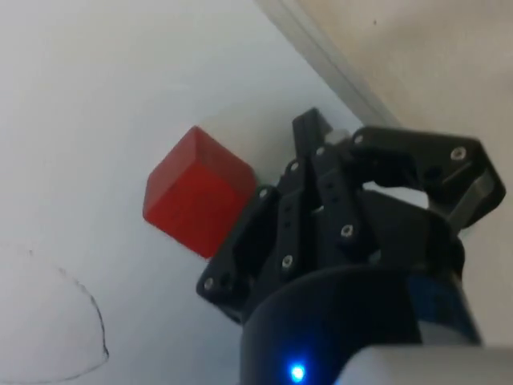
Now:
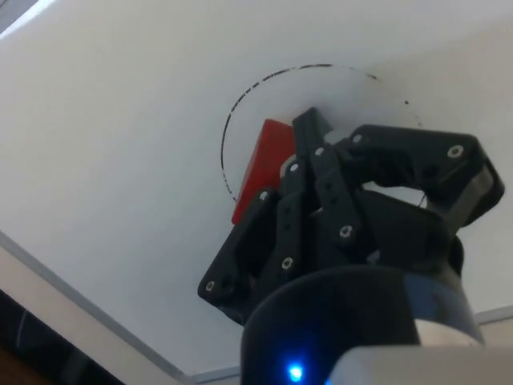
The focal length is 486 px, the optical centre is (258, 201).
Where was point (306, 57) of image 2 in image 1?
out of view
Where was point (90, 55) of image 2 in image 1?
out of view
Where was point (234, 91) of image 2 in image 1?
out of view
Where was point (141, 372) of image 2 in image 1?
out of view
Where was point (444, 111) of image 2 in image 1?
[66, 248]
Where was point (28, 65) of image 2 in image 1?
out of view
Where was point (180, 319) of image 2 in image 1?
out of view
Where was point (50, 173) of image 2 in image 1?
out of view
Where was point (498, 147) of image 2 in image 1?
[126, 262]
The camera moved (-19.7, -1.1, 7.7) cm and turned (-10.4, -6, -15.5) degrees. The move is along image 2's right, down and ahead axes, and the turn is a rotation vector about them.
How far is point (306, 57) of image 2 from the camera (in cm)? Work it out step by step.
In image 1: out of view, so can't triangulate
Depth by eye ≈ 26.5 cm
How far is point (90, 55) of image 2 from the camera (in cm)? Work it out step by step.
In image 1: out of view, so can't triangulate
Depth by eye ≈ 28.7 cm
